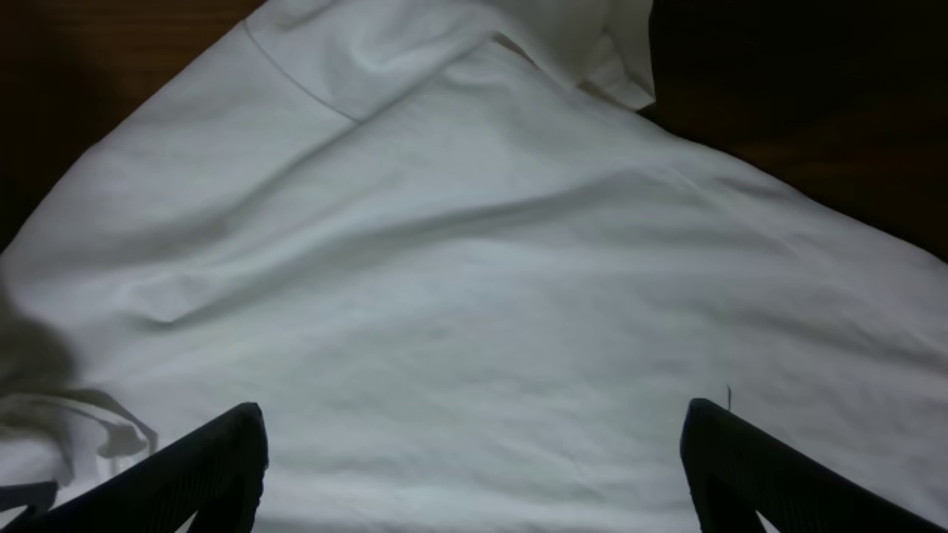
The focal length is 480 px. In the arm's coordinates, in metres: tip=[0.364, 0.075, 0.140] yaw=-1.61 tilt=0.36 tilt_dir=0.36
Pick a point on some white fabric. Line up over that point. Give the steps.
White fabric: at (379, 242)
Spot straight below the gripper: (515, 305)
Offset right in the picture ≈ -0.071 m
Offset up in the picture ≈ 0.031 m
Picture right, in the arm's axes = (cos(yaw), sin(yaw)) = (cos(-1.61), sin(-1.61)) = (-0.039, -0.999)
Picture up, in the arm's axes = (-sin(yaw), cos(yaw)) = (0.999, -0.039)
Move = offset right × picture right + offset up × picture up = -0.071 × (-0.039, -0.999) + 0.031 × (0.999, -0.039) = (0.034, 0.070) m
Target = tip + move = (0.364, 0.075) + (0.034, 0.070) = (0.398, 0.145) m
Distance to move = √(0.034² + 0.070²) = 0.078 m
Lined up before the move (within 0.02 m)? 0.078 ≥ 0.02, so no
